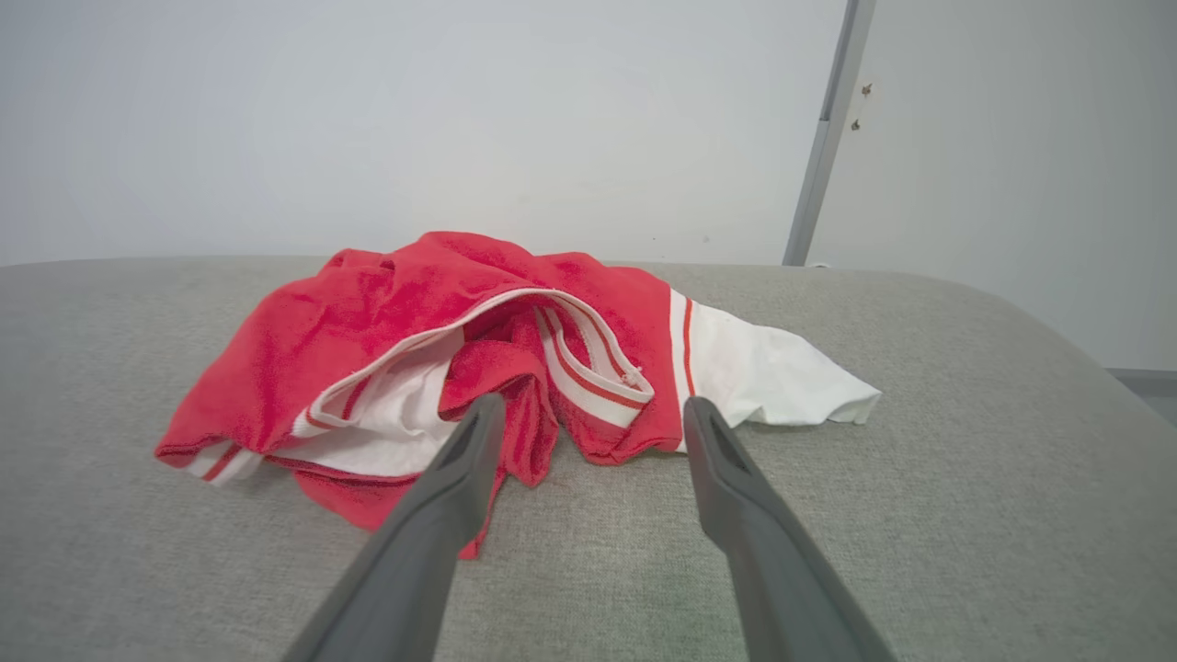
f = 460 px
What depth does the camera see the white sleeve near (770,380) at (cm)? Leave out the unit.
21

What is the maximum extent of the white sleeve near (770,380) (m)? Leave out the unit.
0.09

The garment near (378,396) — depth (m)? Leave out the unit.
0.17

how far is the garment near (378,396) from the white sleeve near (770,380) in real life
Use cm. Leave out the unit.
17

